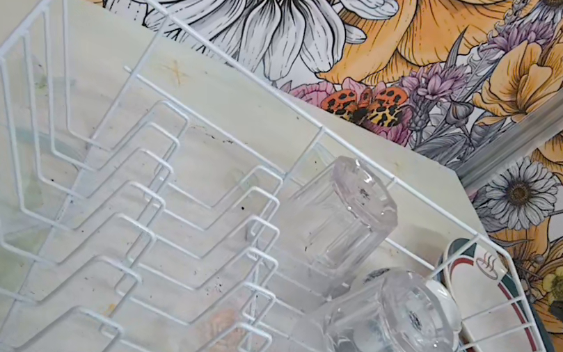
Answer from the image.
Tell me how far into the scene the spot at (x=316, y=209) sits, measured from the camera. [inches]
The spot at (x=316, y=209) sits about 14.2 in away.
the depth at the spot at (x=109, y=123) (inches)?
15.6 in, roughly.
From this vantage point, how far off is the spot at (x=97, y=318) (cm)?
Estimated at 28.6 cm.
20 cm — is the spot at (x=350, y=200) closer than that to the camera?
no
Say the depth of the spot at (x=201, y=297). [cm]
35.2 cm from the camera.
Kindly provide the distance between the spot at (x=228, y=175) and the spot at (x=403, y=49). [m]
Close to 0.336 m.
